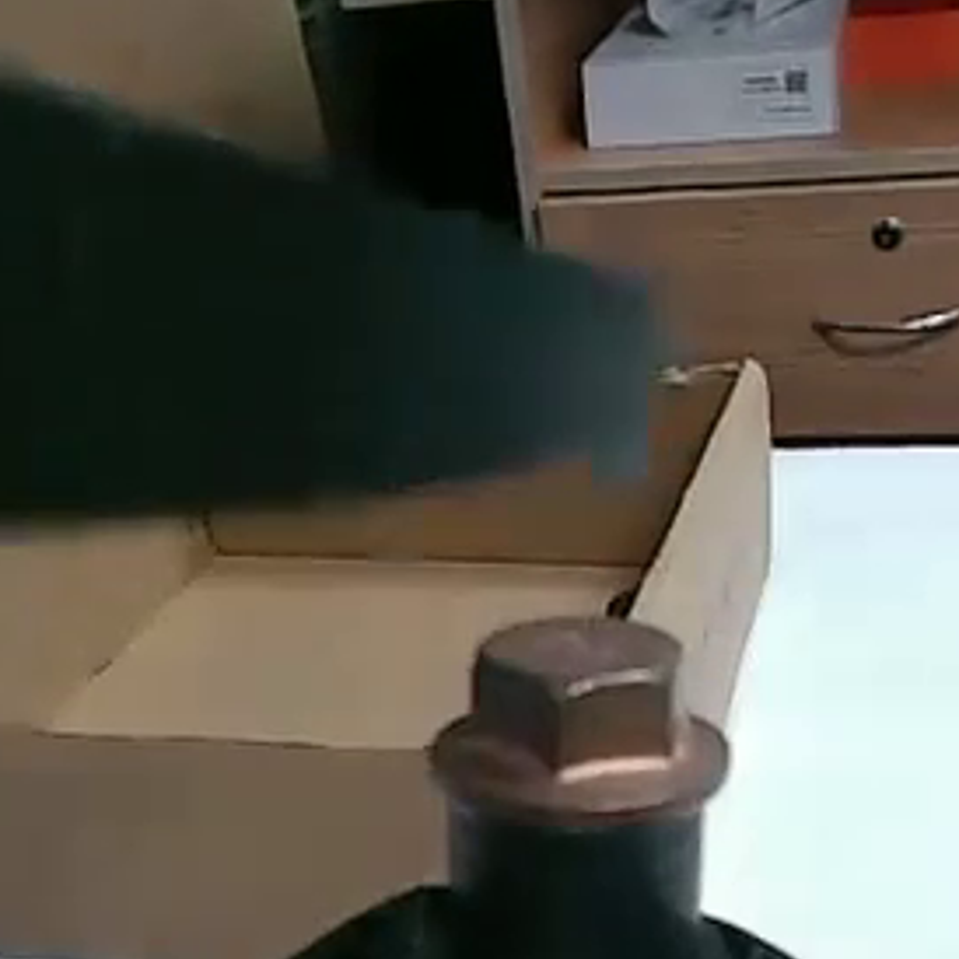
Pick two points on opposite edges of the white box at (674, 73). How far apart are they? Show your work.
True span ≈ 17.9 cm
Edges: (586, 79), (837, 62)
Span in pixels = √((837 - 586)² + (79 - 62)²) = 252 px
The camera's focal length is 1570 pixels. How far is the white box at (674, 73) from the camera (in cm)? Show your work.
Distance from the camera = focal length × true span / span in pixels = 1570 × 17.9 / 252 = 111.5 cm
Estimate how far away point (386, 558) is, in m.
0.402
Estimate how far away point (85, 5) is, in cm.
111.1
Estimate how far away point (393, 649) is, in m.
0.365
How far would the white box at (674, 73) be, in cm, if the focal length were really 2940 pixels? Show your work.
Distance from the camera = focal length × true span / span in pixels = 2940 × 17.9 / 252 = 208.8 cm
